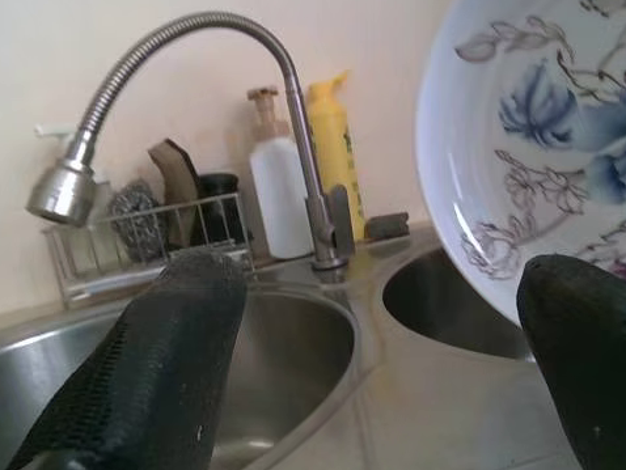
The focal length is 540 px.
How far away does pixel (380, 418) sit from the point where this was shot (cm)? 24.1 cm.
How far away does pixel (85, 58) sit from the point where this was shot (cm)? 59.5 cm.
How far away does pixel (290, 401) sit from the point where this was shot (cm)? 48.8 cm.
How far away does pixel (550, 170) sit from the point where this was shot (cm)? 25.4 cm.
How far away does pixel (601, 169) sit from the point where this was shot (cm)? 23.9 cm.
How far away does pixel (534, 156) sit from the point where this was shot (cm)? 25.8 cm.
